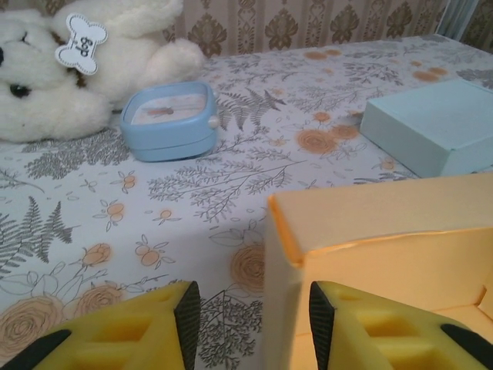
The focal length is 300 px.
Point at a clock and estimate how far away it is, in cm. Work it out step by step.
Position in the image: (168, 121)
Endpoints: (121, 128), (216, 116)
Size in pixels = sqrt((216 - 121)**2 + (128 - 116)**2) = 96 px
Physical size ~ 8.6 cm
Depth = focal length * physical size / size in pixels = 300 * 8.6 / 96 = 26.9 cm
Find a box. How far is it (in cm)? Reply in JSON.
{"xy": [435, 127], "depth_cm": 28.3}
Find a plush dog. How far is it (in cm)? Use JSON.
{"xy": [50, 100], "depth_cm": 28.1}
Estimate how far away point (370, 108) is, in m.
0.318
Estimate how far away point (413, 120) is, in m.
0.292
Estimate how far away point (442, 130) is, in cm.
28.0
